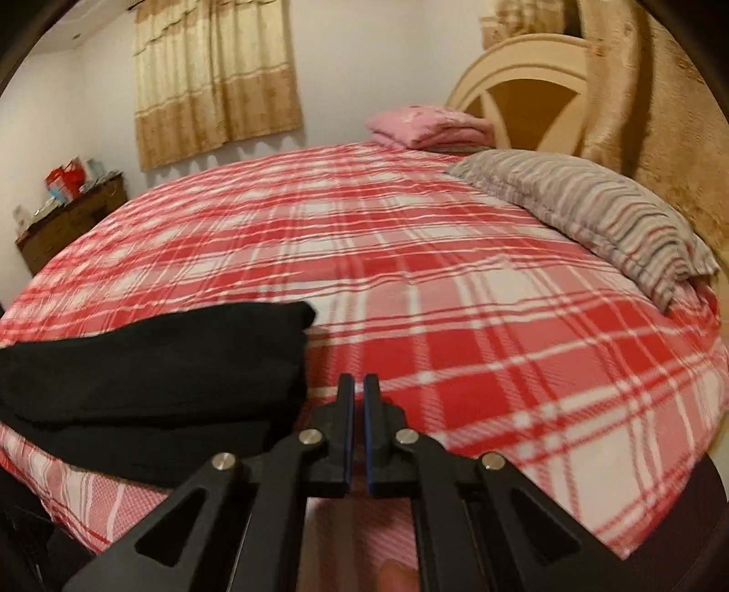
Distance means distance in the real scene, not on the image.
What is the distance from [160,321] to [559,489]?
283mm

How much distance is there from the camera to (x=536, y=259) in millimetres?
235

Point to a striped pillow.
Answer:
(592, 214)

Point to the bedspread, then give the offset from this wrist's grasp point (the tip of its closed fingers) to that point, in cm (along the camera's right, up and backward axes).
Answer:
(501, 342), offset (8.9, 1.7, -2.5)

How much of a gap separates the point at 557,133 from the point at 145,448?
3.611 feet

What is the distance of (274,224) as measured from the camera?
1.485 feet

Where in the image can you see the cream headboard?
(524, 78)

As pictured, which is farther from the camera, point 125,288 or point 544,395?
point 125,288

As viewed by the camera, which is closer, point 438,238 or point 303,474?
point 303,474

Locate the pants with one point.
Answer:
[160,364]

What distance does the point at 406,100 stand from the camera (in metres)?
1.78

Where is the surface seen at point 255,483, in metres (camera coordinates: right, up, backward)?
(-0.027, -0.048, -0.063)

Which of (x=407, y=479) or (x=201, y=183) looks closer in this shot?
(x=407, y=479)

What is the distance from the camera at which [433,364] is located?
0.15 metres

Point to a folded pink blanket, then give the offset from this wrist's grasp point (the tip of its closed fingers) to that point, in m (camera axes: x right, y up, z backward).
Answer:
[428, 128], offset (0.278, 0.723, -0.733)

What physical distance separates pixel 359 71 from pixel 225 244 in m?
2.16

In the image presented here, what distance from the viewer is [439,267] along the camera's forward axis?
25.1cm

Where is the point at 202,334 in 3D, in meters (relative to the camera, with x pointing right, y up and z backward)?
(-0.112, -0.017, -0.184)

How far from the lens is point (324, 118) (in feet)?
6.11

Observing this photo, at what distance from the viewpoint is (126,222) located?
2.364 feet

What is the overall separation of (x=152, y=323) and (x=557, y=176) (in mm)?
607

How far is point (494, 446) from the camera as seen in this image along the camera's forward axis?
0.327ft
